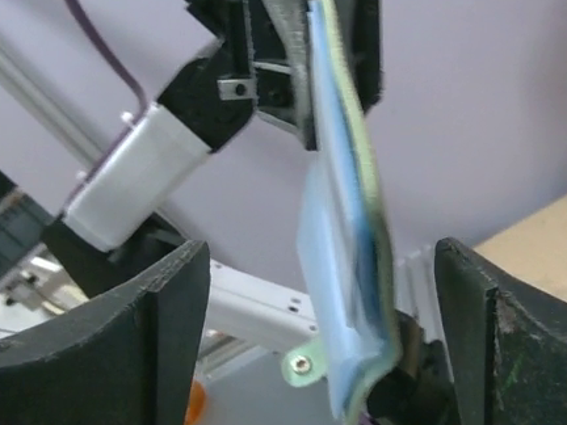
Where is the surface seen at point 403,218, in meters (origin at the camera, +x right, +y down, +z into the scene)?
(0.182, 0.009, 0.769)

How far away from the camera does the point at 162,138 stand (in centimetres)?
38.1

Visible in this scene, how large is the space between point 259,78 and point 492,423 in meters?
0.175

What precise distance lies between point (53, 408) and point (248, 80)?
0.661ft

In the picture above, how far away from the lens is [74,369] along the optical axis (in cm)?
7.3

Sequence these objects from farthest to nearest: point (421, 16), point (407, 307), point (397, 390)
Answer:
1. point (407, 307)
2. point (421, 16)
3. point (397, 390)

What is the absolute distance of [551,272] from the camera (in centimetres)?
59.2

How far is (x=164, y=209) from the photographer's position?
2.671ft

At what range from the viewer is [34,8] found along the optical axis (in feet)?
2.214

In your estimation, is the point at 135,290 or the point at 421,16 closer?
the point at 135,290

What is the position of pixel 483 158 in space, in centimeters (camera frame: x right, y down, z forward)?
(28.1, -7.6, 70.1)

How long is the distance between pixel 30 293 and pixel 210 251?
0.583 m

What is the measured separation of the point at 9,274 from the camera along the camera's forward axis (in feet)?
3.815

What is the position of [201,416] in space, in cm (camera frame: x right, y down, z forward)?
(-13.7, 34.3, 89.1)

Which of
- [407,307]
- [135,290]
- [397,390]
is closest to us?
[135,290]

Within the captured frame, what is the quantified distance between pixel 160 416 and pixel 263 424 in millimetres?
704

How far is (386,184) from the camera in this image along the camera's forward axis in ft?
2.436

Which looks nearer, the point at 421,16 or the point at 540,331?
the point at 540,331

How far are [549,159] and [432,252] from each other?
0.709ft

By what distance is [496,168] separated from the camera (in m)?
0.706

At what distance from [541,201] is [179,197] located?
53.7cm

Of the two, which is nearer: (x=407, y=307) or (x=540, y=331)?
(x=540, y=331)

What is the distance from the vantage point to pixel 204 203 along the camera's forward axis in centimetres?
79.7
